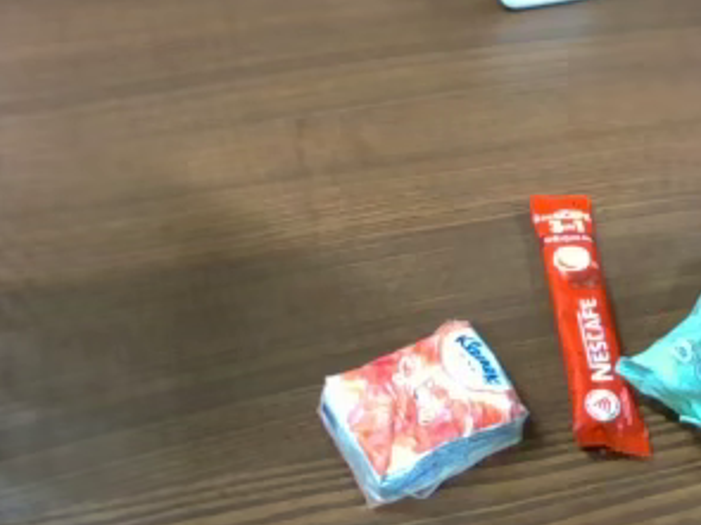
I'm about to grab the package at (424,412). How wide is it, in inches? 2.8in, roughly.
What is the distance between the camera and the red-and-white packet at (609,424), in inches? 12.7in or so.
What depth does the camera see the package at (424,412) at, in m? Looks like 0.303m.
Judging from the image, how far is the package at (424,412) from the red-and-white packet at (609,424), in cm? Estimated: 8.0cm.
